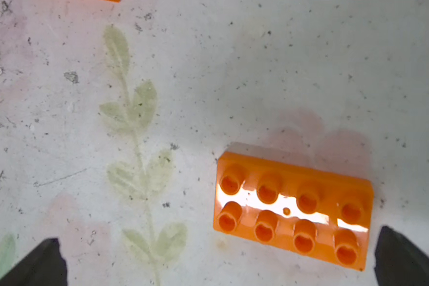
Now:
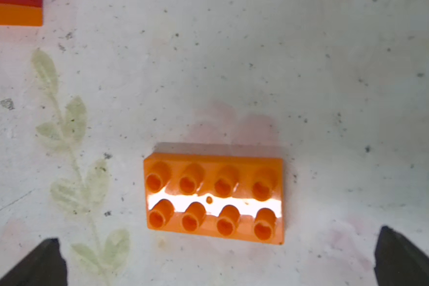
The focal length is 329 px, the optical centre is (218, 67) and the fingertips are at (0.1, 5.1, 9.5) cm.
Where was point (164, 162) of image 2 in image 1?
[241, 165]
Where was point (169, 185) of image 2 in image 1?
[245, 189]
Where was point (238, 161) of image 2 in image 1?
[323, 176]
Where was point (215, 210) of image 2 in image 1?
[290, 222]
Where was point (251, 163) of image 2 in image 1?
[338, 180]
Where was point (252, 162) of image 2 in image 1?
[339, 180]
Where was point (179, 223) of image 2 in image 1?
[252, 230]
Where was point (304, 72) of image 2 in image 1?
[410, 93]
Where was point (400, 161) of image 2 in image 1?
out of view
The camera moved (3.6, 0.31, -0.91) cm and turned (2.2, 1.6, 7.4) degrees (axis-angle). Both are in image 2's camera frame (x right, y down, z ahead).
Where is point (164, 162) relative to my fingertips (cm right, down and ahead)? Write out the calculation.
Same point in image 1: (241, 165)
Lens distortion: small
Corrected for the turn = (241, 165) rotated by (-2.2, -1.6, -7.4) degrees = (245, 175)
Disparity in x = 245 − 164 = 81 px
Pixels from centre = 245 − 218 = 27 px
Depth = (focal length × move right − pixels from centre × move ahead) ÷ disparity = (329 × 3.6 − 27 × (-0.91)) ÷ 81 = (1184.4 − (-24.57)) ÷ 81 = 1208.97 ÷ 81 = 14.9 cm
Right of the camera ≈ -2.4 cm
Down from the camera ≈ 4.0 cm
Offset = (right, down, depth) − fingertips = (-2.4, 4.0, 14.9) − (0.1, 5.1, 9.5) = (-2.5, -1.1, 5.4) cm
Would the fingertips close on that exact spot? no
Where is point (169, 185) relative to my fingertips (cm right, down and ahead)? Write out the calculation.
Same point in image 1: (245, 189)
Lens distortion: small
Corrected for the turn = (245, 189) rotated by (-2.2, -1.6, -7.4) degrees = (253, 199)
Disparity in x = 253 − 169 = 84 px
Pixels from centre = 253 − 218 = 35 px
Depth = (focal length × move right − pixels from centre × move ahead) ÷ disparity = (329 × 3.6 − 35 × (-0.91)) ÷ 84 = (1184.4 − (-31.85)) ÷ 84 = 1216.25 ÷ 84 = 14.5 cm
Right of the camera ≈ -2.1 cm
Down from the camera ≈ 4.8 cm
Offset = (right, down, depth) − fingertips = (-2.1, 4.8, 14.5) − (0.1, 5.1, 9.5) = (-2.2, -0.3, 5.0) cm
Would the fingertips close on that exact spot? no
